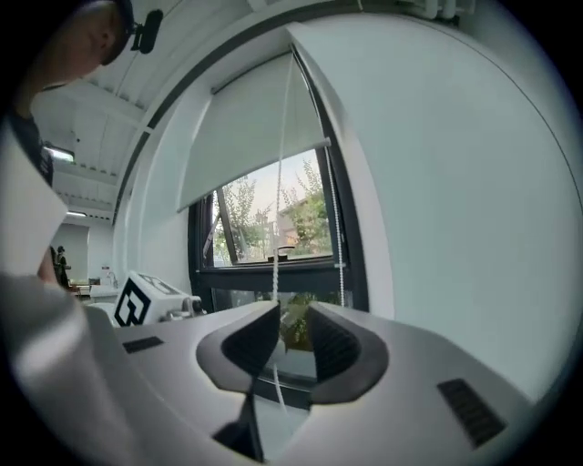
Input: Which is the more faraway one, the spot at pixel x=233, y=190 or the spot at pixel x=404, y=191?
Output: spot at pixel x=233, y=190
Input: Which object lies further away from the lens, the spot at pixel x=407, y=204 or the spot at pixel x=220, y=254?
Output: spot at pixel x=220, y=254
Input: Please report the distance between the lens and the spot at pixel x=326, y=184. (Unit: m) Number only.
Output: 0.409
Input: how far away is the spot at pixel x=282, y=247 from the camera in this shot
(Unit: m) Number only.
Output: 0.699
Input: Guess how far the spot at pixel x=411, y=271 is from the lens. (Unit: m) Number only.
Output: 0.099
